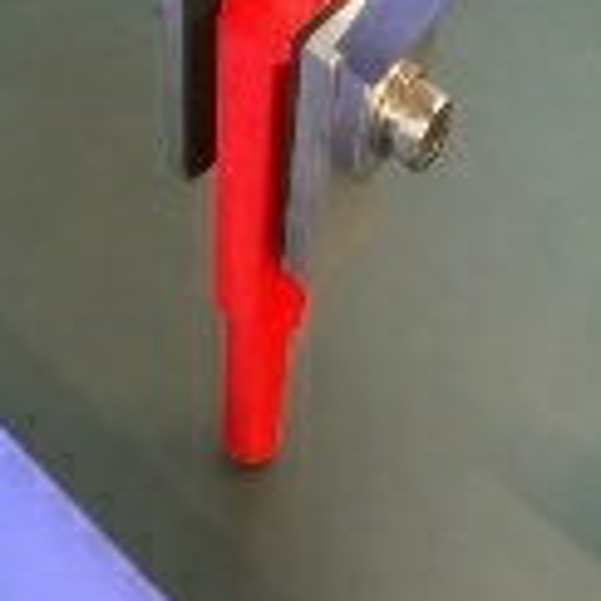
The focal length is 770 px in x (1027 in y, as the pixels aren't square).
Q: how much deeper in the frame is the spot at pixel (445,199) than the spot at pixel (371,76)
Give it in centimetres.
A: ~14.2 cm
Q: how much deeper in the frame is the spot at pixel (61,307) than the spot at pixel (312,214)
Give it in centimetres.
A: ~8.7 cm
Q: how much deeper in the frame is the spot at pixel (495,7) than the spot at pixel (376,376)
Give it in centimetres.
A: ~9.4 cm
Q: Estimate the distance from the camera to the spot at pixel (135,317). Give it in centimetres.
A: ~22.4 cm
